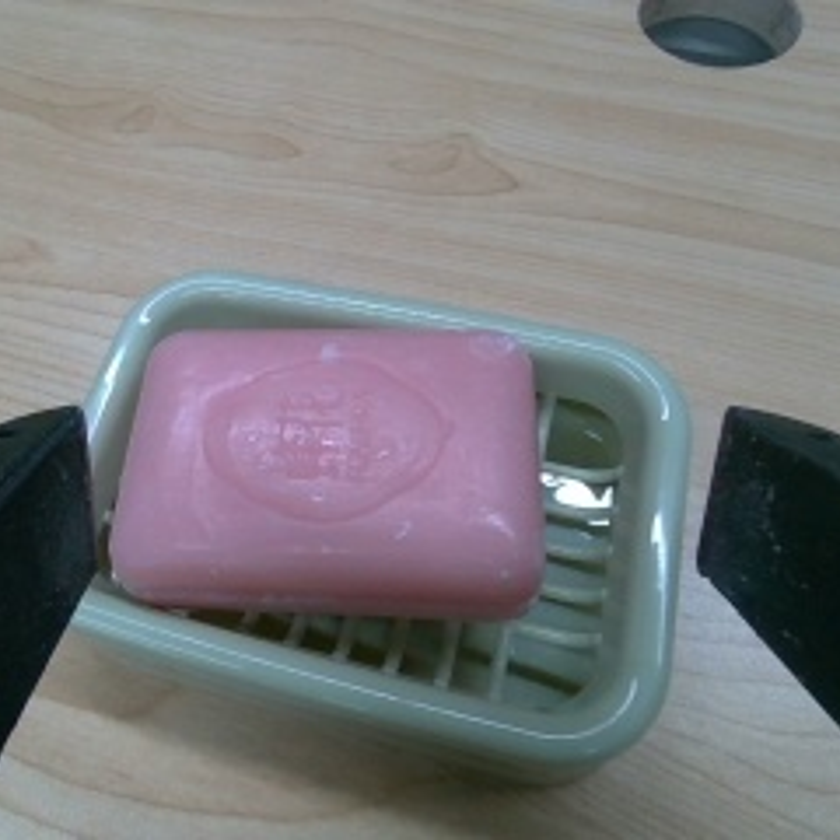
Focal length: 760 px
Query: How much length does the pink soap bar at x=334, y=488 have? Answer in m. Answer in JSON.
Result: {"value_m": 0.075}
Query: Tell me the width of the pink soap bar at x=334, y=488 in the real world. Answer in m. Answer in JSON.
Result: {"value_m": 0.053}
